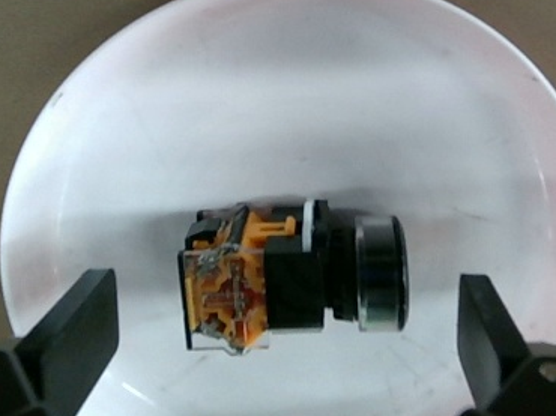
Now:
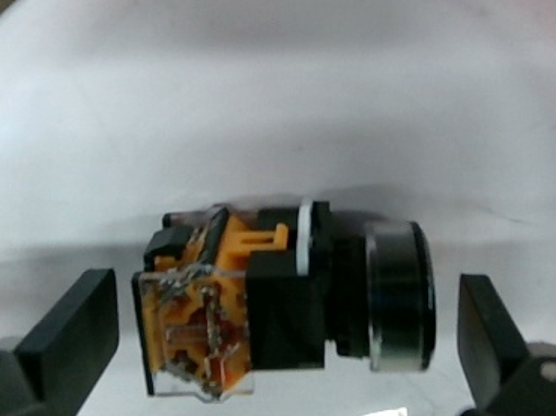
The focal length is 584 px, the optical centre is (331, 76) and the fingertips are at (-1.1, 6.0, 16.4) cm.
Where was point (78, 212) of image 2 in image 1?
[132, 207]
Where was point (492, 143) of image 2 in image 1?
[454, 154]
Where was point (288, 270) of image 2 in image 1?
[296, 249]
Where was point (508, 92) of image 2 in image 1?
[466, 114]
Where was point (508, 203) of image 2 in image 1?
[469, 202]
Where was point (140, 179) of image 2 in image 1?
[180, 182]
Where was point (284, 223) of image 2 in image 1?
[292, 215]
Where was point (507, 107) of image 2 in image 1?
[465, 126]
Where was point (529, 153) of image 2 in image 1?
[484, 162]
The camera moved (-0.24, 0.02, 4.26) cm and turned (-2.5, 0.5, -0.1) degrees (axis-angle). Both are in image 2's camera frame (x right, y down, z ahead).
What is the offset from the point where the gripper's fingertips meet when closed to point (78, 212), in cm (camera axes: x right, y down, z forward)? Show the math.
In image 1: (132, 207)
Lens distortion: small
Corrected for the turn = (132, 207) rotated by (2.5, -0.5, 0.1) degrees = (128, 180)
Parallax in x = 128 - 78 = 50 px
Pixels from centre = 128 - 331 = -203 px
Depth = (focal length * move right - pixels from centre * move ahead) / parallax = (584 * (-0.24) - (-203) * 4.26) / 50 = (-140.16 - (-864.78)) / 50 = 724.62 / 50 = 14.5 cm
Right of the camera = (x - centre x) * depth / focal length = (78 - 331) * 14.5 / 584 = -6.3 cm
Down from the camera = (y - centre y) * depth / focal length = (212 - 76) * 14.5 / 584 = 3.4 cm
Offset = (right, down, depth) - fingertips = (-6.3, 3.4, 14.5) - (-1.1, 6.0, 16.4) = (-5.2, -2.6, -1.9) cm
Is that point where the fingertips would close? no
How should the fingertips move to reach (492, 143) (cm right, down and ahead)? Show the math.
In image 1: (454, 154)
Lens distortion: small
Corrected for the turn = (454, 154) rotated by (2.5, -0.5, 0.1) degrees = (448, 128)
Parallax in x = 448 - 492 = -44 px
Pixels from centre = 448 - 331 = 117 px
Depth = (focal length * move right - pixels from centre * move ahead) / parallax = (584 * (-0.24) - 117 * 4.26) / (-44) = (-140.16 - 498.42) / (-44) = -638.58 / (-44) = 14.5 cm
Right of the camera = (x - centre x) * depth / focal length = (492 - 331) * 14.5 / 584 = 4.0 cm
Down from the camera = (y - centre y) * depth / focal length = (143 - 76) * 14.5 / 584 = 1.7 cm
Offset = (right, down, depth) - fingertips = (4.0, 1.7, 14.5) - (-1.1, 6.0, 16.4) = (5.1, -4.3, -1.9) cm
Is that point where the fingertips would close? no
